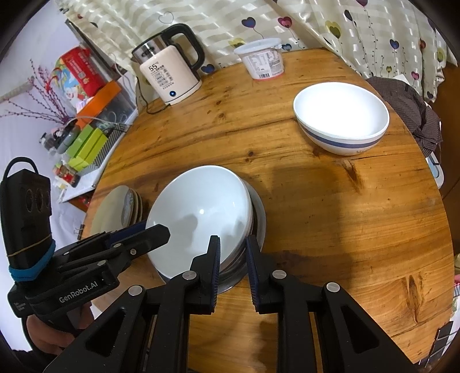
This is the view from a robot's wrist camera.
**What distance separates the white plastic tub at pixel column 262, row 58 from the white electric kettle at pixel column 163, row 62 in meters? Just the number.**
0.282

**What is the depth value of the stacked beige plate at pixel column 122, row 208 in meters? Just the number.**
0.277

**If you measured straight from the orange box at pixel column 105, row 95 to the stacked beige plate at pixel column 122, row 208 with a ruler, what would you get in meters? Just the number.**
0.654

